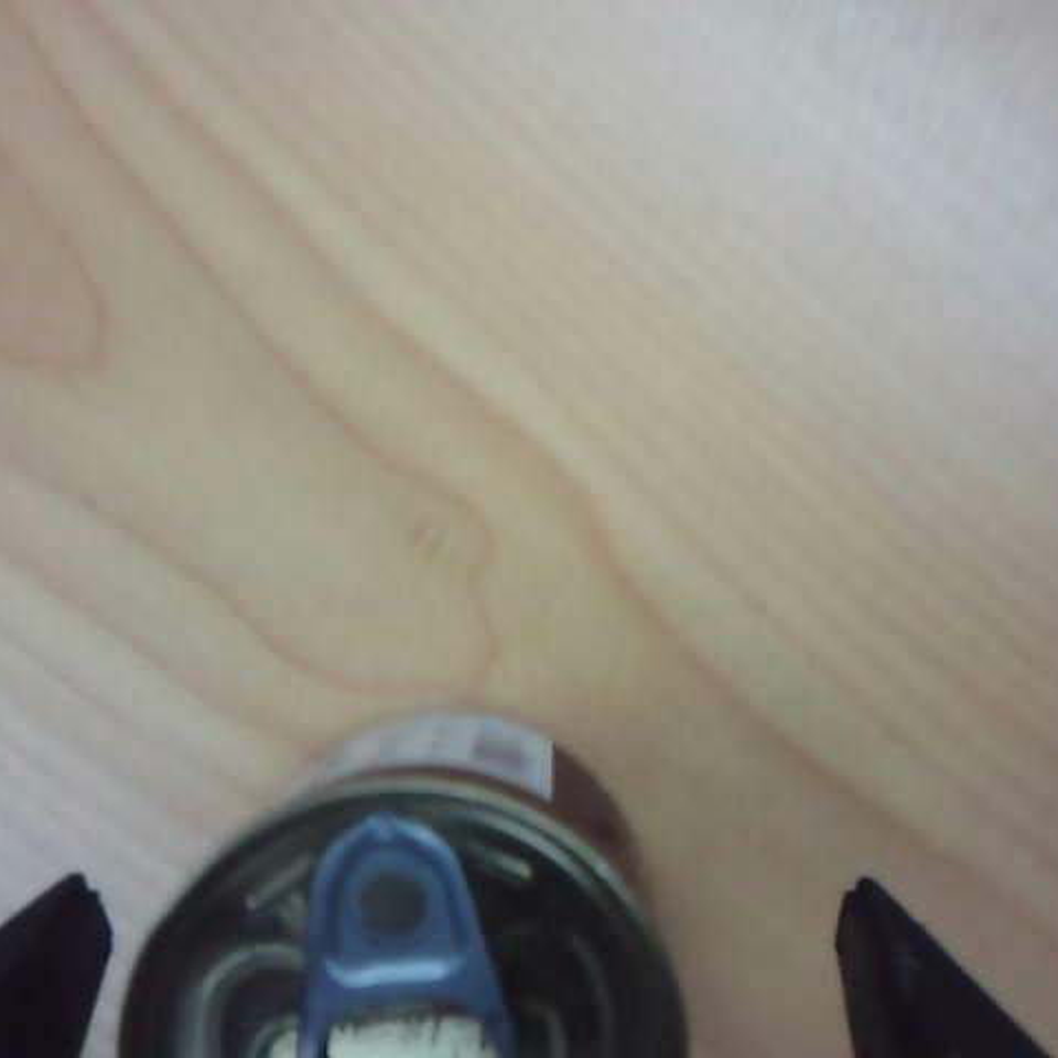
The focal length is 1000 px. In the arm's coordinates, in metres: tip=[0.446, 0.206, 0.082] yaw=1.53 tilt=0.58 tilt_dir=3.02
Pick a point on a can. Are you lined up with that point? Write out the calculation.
Can: at (439, 893)
Going straight down, the gripper lands at: (474, 915)
Error right in the image ≈ -0.003 m
Error up in the image ≈ 0.002 m
Image right, in the arm's axes = (cos(yaw), sin(yaw)) = (cos(1.53), sin(1.53)) = (0.041, 0.999)
Image up, in the arm's axes = (-sin(yaw), cos(yaw)) = (-0.999, 0.041)
Move = error right * image right + error up * image up = -0.003 * (0.041, 0.999) + 0.002 * (-0.999, 0.041) = (-0.002, -0.003) m
Goal = tip + move = (0.446, 0.206) + (-0.002, -0.003) = (0.444, 0.203) m
Distance to move = sqrt((-0.002)^2 + (-0.003)^2) = 0.004 m
Lined up (within 0.02 m)? 0.004 < 0.02, so yes
